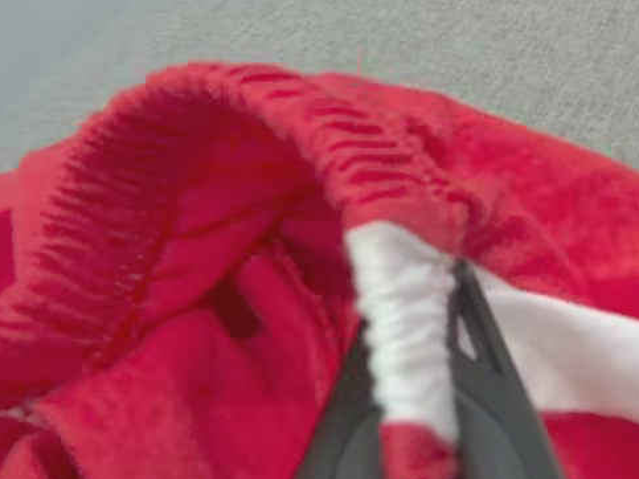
### Tell me the distance between the camera and the surface at (x=635, y=37).
196mm

### Pick the nearer of the surface at (x=524, y=69) and the surface at (x=192, y=37).
the surface at (x=524, y=69)

### dist the surface at (x=435, y=72) to the surface at (x=635, y=37)?
65mm

